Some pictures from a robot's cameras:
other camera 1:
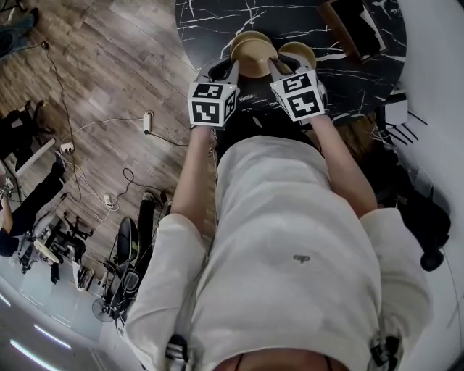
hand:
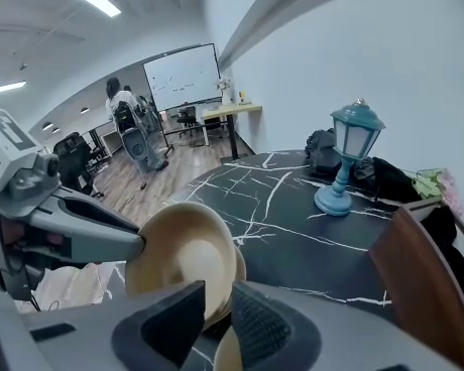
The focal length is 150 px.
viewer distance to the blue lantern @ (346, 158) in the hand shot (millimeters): 212
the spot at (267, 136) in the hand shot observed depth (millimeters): 1510
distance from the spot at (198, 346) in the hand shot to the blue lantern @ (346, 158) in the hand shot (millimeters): 325
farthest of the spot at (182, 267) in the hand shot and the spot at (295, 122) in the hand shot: spot at (295, 122) in the hand shot
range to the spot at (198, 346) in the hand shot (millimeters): 110
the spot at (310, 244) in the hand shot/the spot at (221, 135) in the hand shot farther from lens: spot at (221, 135) in the hand shot
